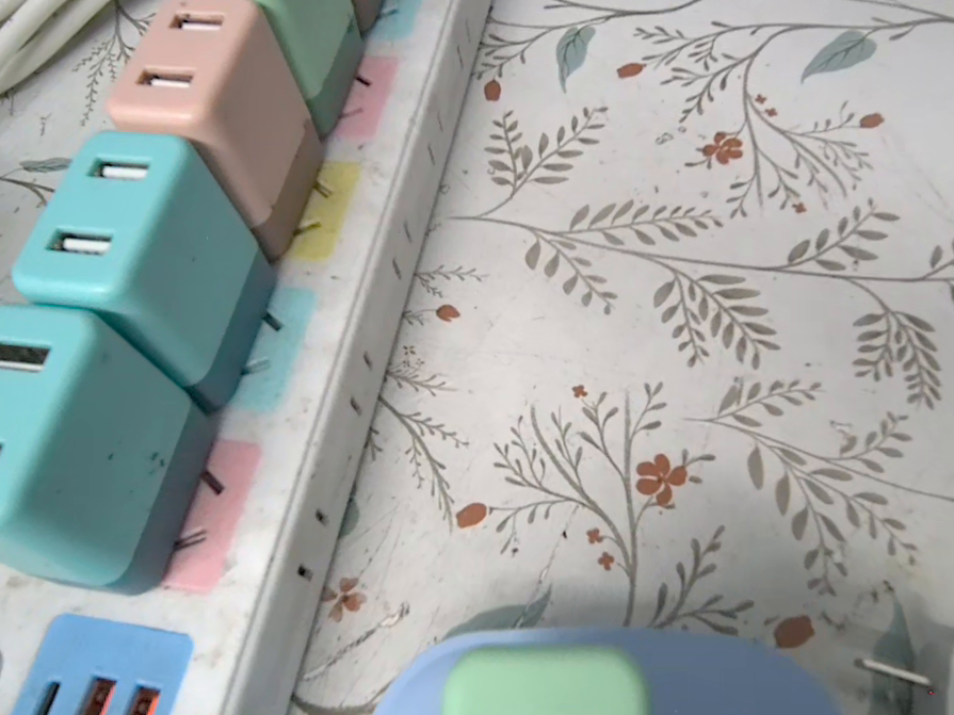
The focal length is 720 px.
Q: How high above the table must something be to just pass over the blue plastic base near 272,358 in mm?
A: 31 mm
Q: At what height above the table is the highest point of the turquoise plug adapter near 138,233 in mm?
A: 76 mm
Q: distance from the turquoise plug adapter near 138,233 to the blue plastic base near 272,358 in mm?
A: 46 mm
